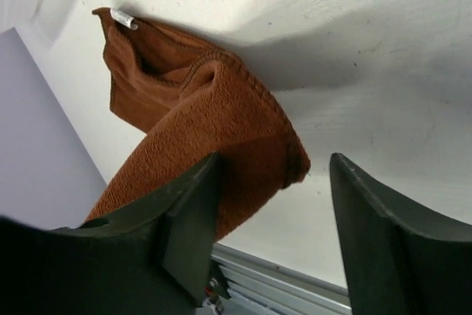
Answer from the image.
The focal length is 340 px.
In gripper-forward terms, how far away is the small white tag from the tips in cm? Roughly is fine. 19 cm
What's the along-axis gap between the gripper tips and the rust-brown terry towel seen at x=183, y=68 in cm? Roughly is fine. 14 cm
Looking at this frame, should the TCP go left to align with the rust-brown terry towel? yes
